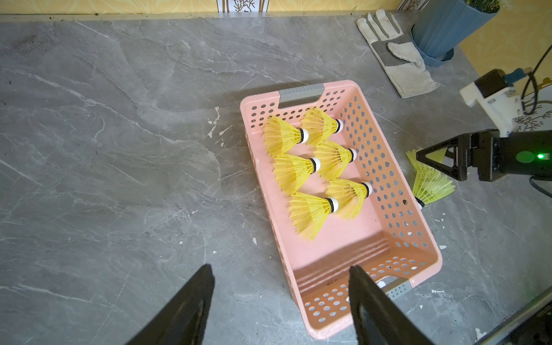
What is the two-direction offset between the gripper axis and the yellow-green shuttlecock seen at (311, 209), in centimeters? Move 5.0 cm to the right and 9.2 cm down.
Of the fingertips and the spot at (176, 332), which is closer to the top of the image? The fingertips are nearer the top of the image than the spot at (176, 332).
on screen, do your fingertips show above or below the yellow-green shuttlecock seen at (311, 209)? In the photo, the fingertips are below the yellow-green shuttlecock seen at (311, 209).
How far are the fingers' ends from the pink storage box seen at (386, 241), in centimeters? About 32.1 cm straight-line.
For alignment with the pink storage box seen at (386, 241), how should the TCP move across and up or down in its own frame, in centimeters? To line the gripper up with the pink storage box seen at (386, 241) in its own frame, it should move 19.3 cm to the right and 17.6 cm down.
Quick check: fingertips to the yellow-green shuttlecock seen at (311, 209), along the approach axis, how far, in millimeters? 165 mm forward.
